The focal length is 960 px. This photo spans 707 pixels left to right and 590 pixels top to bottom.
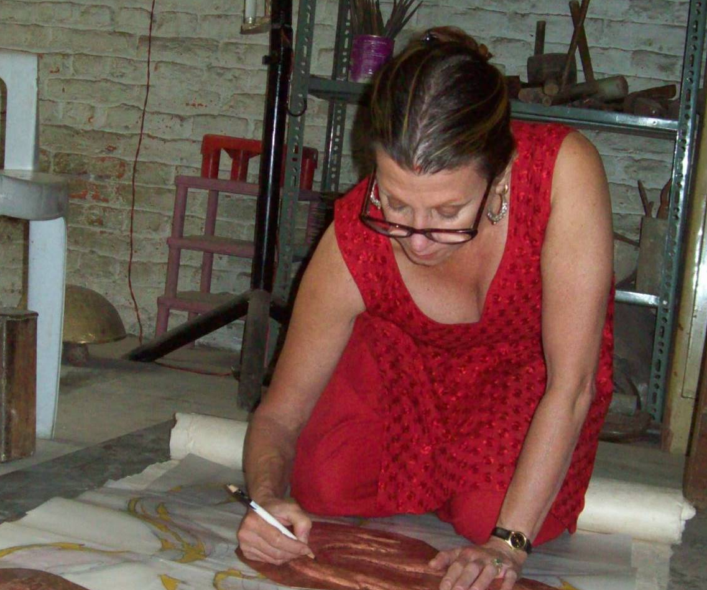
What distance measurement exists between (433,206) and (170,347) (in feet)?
5.81

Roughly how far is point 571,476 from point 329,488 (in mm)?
445

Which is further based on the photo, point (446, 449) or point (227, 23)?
point (227, 23)

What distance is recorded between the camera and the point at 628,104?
305cm

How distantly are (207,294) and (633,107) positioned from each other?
173 centimetres

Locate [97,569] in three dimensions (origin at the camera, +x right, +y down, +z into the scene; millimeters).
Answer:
(-374, 399, 1422)

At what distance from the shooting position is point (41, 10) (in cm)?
411

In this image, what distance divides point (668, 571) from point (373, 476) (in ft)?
1.80

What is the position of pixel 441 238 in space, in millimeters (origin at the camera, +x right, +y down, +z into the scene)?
(127, -82, 1382)

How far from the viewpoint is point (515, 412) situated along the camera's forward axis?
1769 millimetres

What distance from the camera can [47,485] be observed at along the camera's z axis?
6.01ft

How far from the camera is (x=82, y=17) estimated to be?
160 inches

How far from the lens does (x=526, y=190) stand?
1534 millimetres

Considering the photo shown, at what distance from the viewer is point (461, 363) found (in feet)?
6.09

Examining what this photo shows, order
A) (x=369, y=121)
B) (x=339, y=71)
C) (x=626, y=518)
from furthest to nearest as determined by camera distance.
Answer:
(x=339, y=71) > (x=626, y=518) > (x=369, y=121)

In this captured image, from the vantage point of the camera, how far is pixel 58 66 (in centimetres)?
412

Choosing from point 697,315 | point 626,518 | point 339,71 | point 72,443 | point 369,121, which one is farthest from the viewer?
point 339,71

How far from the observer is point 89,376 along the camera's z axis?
2.95m

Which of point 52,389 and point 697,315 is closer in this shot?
point 52,389

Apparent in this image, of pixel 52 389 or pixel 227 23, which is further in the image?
pixel 227 23

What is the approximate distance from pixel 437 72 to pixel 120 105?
299 cm

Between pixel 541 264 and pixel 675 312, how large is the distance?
1.64 m

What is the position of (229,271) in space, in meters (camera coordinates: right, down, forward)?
(-0.51, -0.10, 3.95)
